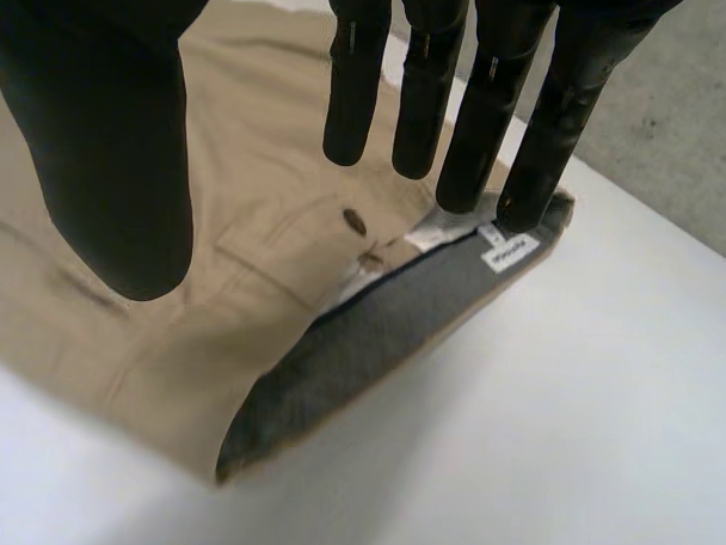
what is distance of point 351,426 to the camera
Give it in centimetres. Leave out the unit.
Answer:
20.1
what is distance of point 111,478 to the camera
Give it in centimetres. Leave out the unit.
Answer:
15.5
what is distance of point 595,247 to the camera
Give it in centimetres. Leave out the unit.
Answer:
41.8
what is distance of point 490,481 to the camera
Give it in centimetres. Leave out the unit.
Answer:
20.5
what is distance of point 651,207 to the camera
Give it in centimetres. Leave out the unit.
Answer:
57.4
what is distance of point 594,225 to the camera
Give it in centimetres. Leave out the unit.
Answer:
45.7
